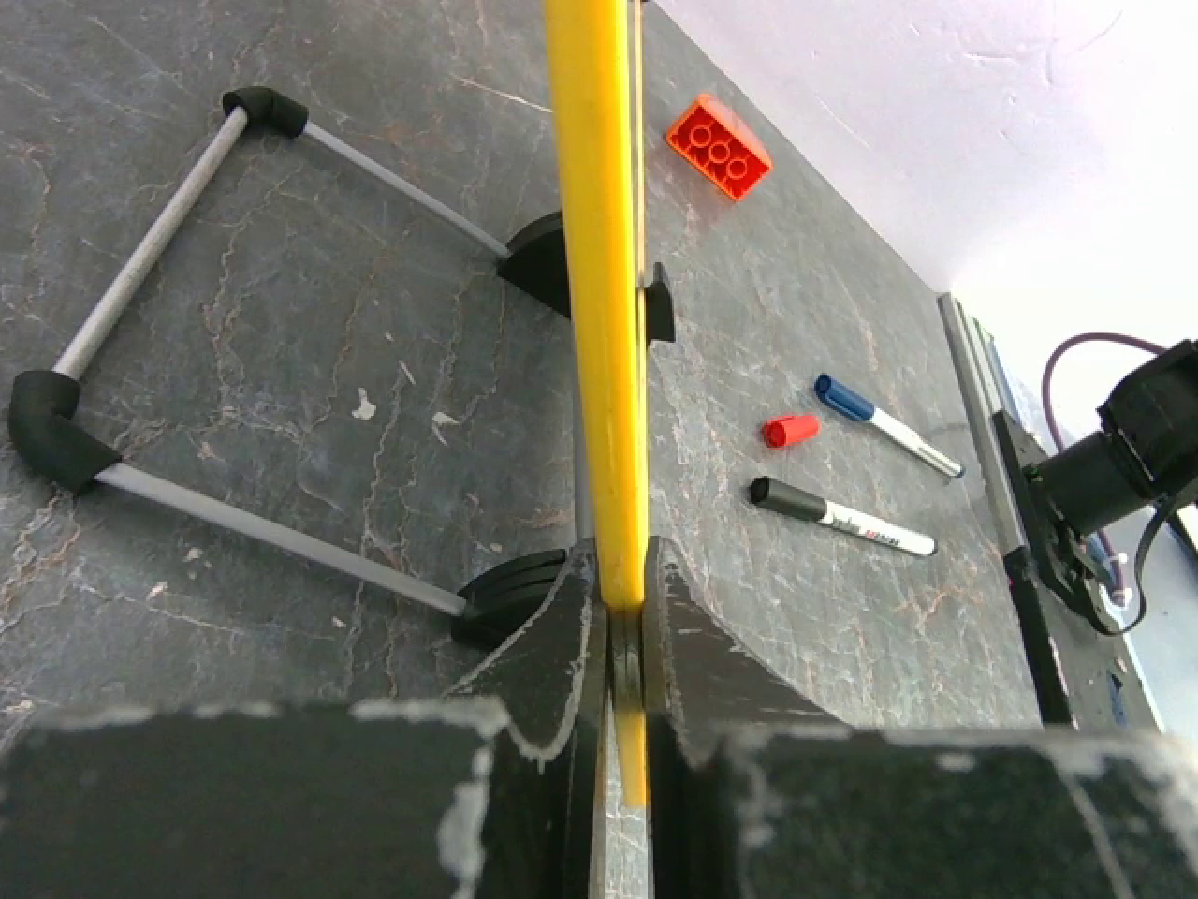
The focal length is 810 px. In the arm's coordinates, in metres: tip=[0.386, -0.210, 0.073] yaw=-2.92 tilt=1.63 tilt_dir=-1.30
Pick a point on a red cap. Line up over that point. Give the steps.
Red cap: pixel (788, 429)
Going straight down, the gripper lands at: (452, 695)
Offset right in the picture ~ 0.138 m
Offset up in the picture ~ 0.173 m
Picture right, in the arm's axes = (cos(yaw), sin(yaw)) = (cos(-2.92), sin(-2.92)) = (-0.976, -0.220)
Picture up, in the arm's axes = (-sin(yaw), cos(yaw)) = (0.220, -0.976)
Move = offset right * picture right + offset up * picture up = 0.138 * (-0.976, -0.220) + 0.173 * (0.220, -0.976) = (-0.097, -0.199) m
New position = tip + move = (0.386, -0.210) + (-0.097, -0.199) = (0.289, -0.409) m
Length of the move = sqrt((-0.097)**2 + (-0.199)**2) = 0.221 m
Already lined up (within 0.02 m)? 0.221 >= 0.02, so no
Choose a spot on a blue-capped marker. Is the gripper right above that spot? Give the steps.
Blue-capped marker: pixel (839, 397)
Going straight down, the gripper lands at: (452, 695)
Offset right in the picture ~ 0.194 m
Offset up in the picture ~ 0.236 m
Picture right, in the arm's axes = (cos(yaw), sin(yaw)) = (cos(-2.92), sin(-2.92)) = (-0.976, -0.220)
Picture up, in the arm's axes = (-sin(yaw), cos(yaw)) = (0.220, -0.976)
Move = offset right * picture right + offset up * picture up = 0.194 * (-0.976, -0.220) + 0.236 * (0.220, -0.976) = (-0.137, -0.273) m
New position = tip + move = (0.386, -0.210) + (-0.137, -0.273) = (0.249, -0.483) m
Length of the move = sqrt((-0.137)**2 + (-0.273)**2) = 0.305 m
Lined up (within 0.02 m)? 0.305 >= 0.02, so no
